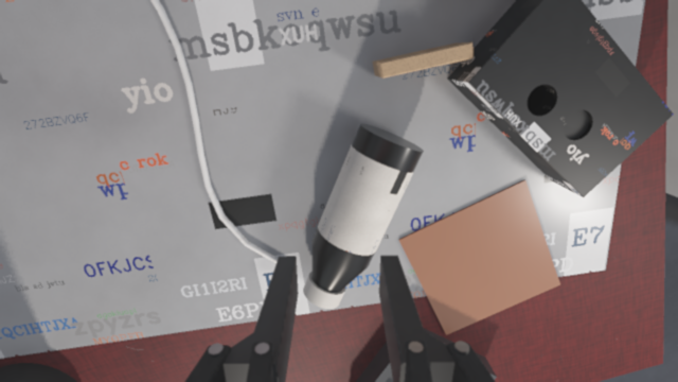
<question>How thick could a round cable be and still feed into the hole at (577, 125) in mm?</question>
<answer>20</answer>
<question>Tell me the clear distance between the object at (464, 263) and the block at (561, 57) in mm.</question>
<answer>13</answer>
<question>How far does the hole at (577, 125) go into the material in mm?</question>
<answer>4</answer>
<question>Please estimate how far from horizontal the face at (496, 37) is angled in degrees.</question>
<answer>90</answer>
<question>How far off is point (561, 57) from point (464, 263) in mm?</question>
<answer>167</answer>
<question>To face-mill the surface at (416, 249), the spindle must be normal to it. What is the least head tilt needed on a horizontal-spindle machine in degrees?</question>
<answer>90</answer>
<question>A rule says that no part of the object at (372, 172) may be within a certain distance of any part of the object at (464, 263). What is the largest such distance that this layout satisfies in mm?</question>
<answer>28</answer>
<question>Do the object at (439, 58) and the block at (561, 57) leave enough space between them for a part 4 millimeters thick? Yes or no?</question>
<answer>Yes.</answer>
